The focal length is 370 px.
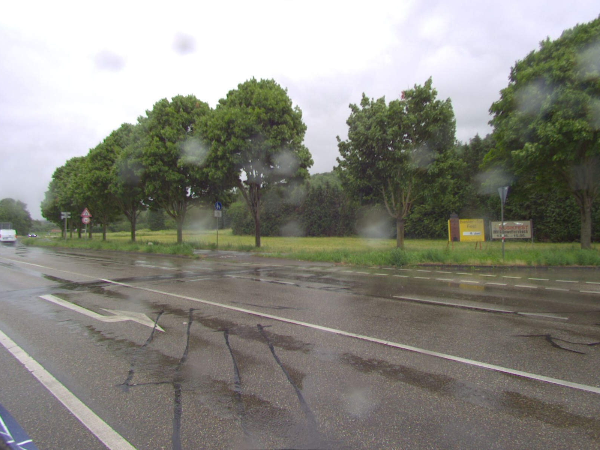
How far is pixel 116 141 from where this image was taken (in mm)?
36690

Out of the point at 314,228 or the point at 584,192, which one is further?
the point at 314,228

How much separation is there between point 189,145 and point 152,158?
5401 mm

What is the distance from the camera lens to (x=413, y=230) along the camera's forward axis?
4743cm

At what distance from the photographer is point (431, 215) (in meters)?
46.5

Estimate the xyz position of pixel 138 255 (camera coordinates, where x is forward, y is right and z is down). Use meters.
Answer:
(23.29, -10.14, 1.84)

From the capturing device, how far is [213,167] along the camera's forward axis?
74.3 feet

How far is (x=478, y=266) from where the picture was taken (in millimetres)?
14499

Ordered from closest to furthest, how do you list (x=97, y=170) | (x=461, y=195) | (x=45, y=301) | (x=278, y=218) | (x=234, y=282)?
(x=45, y=301) → (x=234, y=282) → (x=97, y=170) → (x=461, y=195) → (x=278, y=218)

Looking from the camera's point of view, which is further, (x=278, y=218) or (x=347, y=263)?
(x=278, y=218)

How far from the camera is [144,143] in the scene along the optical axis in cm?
2792

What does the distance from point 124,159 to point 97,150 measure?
341 inches

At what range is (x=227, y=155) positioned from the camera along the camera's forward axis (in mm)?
21523

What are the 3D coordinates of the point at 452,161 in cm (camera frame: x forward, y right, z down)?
(1993, 804, -327)

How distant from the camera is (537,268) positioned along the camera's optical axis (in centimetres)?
1415

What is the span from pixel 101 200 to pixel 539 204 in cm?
4692

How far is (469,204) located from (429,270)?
101ft

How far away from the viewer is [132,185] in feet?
103

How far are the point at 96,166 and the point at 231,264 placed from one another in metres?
25.0

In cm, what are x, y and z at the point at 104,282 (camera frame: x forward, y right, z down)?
(1054, -557, 159)

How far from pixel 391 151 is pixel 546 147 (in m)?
7.30

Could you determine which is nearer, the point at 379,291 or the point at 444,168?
the point at 444,168

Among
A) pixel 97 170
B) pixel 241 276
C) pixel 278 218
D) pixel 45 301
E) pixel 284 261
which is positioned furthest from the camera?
pixel 278 218
